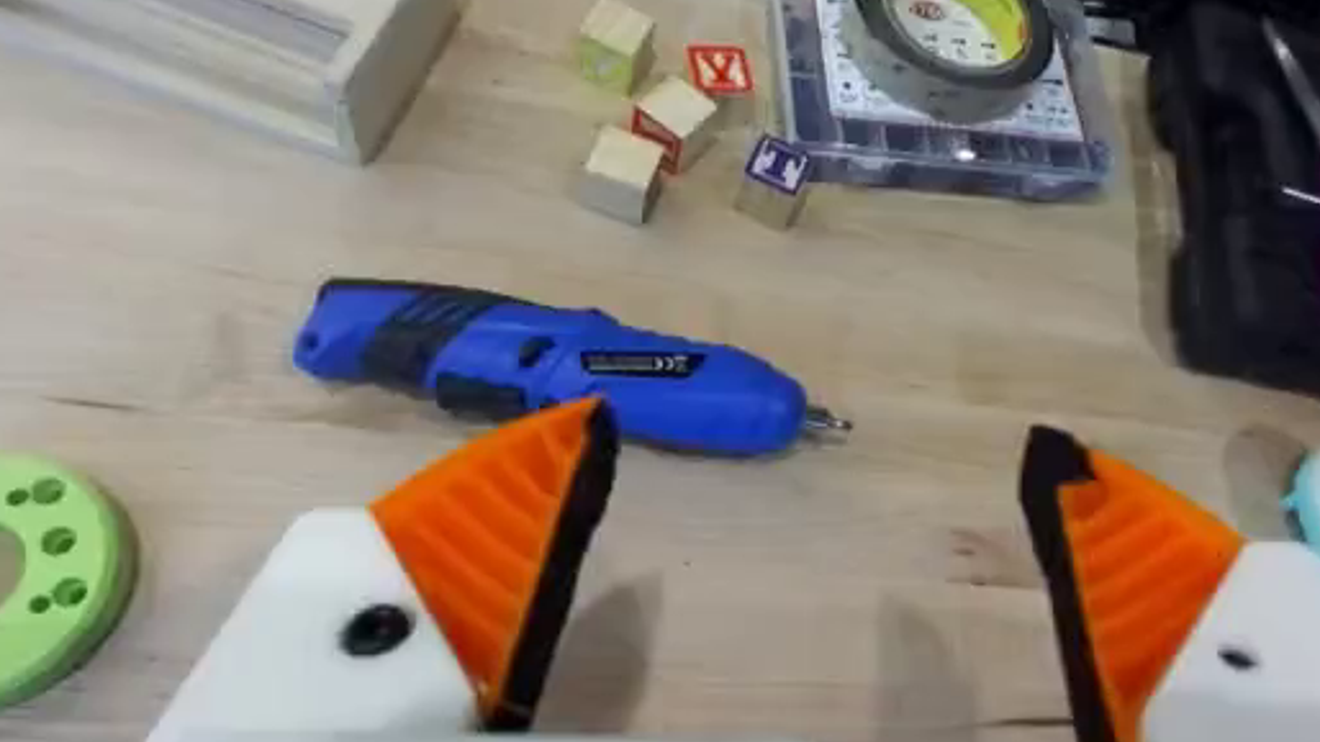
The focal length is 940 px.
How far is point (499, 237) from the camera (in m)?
0.438
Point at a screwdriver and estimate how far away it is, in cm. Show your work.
Pixel: (550, 373)
Edge pixels: (305, 323), (836, 416)
Size in pixels = √((836 − 305)² + (416 − 323)²) = 539 px
Real size ≈ 22.3 cm
Distance from the camera = focal length × real size ÷ size in pixels = 940 × 22.3 ÷ 539 = 38.9 cm
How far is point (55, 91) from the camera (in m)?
0.411
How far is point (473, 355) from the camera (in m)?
0.372
